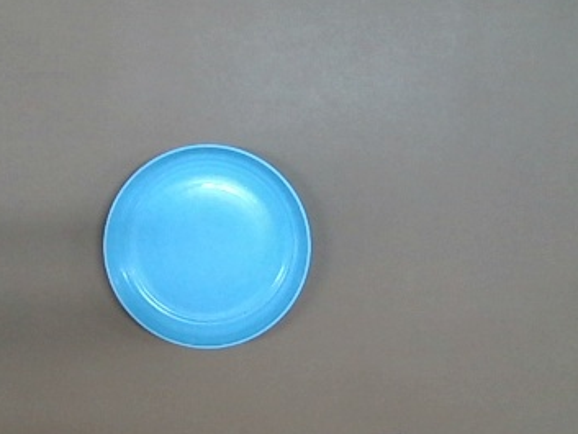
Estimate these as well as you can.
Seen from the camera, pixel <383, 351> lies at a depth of 65.8 centimeters.
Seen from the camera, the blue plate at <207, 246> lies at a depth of 61.8 centimeters.
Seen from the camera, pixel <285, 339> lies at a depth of 64.5 centimeters.
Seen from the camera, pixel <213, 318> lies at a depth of 62.4 centimeters.
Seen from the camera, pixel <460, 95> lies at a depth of 63.2 centimeters.
